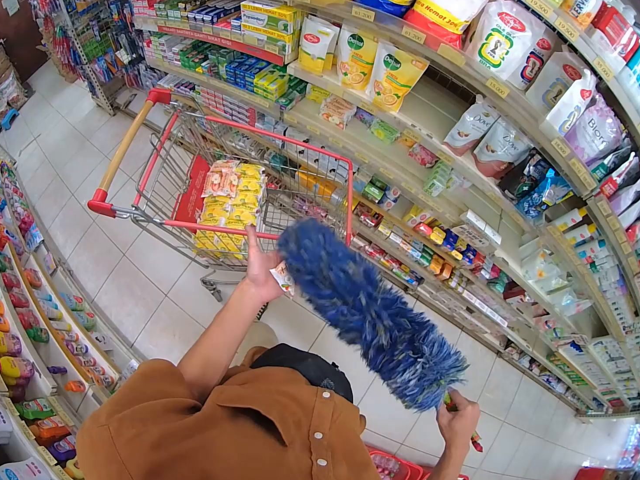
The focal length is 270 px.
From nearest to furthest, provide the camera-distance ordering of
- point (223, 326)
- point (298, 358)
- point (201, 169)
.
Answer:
point (223, 326), point (298, 358), point (201, 169)

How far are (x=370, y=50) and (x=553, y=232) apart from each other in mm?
695

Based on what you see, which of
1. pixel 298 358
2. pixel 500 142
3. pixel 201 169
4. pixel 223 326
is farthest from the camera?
pixel 201 169

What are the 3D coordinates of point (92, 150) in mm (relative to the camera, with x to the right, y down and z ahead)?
(-1526, -614, 1256)

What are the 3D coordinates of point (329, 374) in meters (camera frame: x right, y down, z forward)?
(0.020, 0.246, 0.449)

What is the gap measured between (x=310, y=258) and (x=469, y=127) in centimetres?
50.6

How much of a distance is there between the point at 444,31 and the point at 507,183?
1.391ft

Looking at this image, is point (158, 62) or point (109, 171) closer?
point (109, 171)

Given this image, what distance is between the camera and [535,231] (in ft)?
1.968

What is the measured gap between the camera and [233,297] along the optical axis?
0.421 metres

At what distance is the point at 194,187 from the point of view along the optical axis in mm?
763

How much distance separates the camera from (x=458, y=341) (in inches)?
54.48

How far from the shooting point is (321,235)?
45.2cm

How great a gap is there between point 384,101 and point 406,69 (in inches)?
4.39

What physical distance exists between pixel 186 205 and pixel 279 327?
0.750 metres

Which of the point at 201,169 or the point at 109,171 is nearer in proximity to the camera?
the point at 109,171

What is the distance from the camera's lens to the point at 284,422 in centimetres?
27.9

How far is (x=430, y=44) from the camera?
411 mm

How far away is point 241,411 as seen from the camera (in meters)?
0.264

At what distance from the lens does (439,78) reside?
728 mm

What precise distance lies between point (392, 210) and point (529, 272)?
586 millimetres

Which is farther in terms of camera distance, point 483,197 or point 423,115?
point 483,197

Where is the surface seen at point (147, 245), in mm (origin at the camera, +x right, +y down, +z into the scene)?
(-897, 28, 1201)
